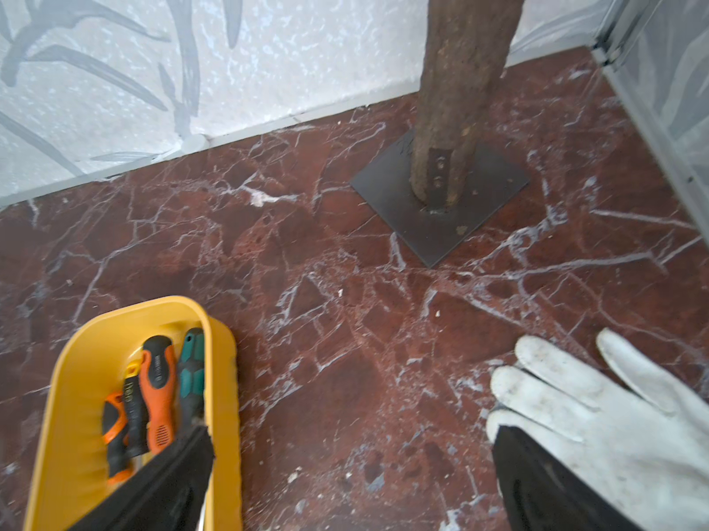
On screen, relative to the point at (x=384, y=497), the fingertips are higher.
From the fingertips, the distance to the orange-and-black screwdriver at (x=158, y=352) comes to 28.1cm.
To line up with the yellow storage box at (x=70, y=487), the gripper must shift left.
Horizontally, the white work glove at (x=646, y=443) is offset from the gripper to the right.
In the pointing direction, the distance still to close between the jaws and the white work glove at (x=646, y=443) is 8.7cm.
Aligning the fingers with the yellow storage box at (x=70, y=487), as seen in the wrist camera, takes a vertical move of 20.3cm down.
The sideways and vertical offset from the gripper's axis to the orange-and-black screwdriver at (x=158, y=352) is 19.4cm left and 11.6cm down.
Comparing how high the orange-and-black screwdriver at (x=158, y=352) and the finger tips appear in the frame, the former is higher.
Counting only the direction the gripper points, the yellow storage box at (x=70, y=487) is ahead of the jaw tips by 9.4cm.
